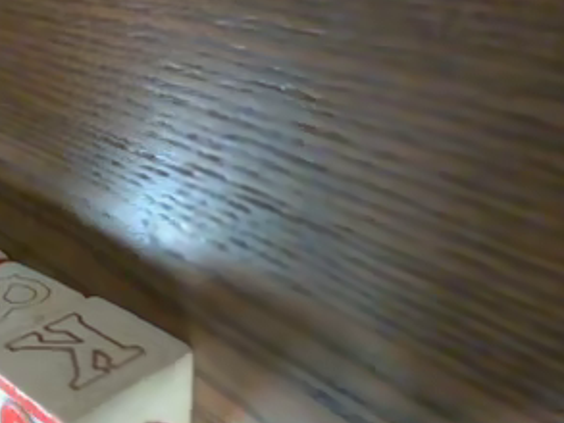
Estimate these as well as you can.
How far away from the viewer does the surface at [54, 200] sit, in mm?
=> 128 mm.
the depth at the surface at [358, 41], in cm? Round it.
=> 8 cm.
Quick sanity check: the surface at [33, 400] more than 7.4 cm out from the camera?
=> Yes.
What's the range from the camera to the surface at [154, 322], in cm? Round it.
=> 12 cm.
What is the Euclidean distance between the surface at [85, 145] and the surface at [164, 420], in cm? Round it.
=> 5 cm.
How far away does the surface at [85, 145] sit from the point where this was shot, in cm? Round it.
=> 12 cm.
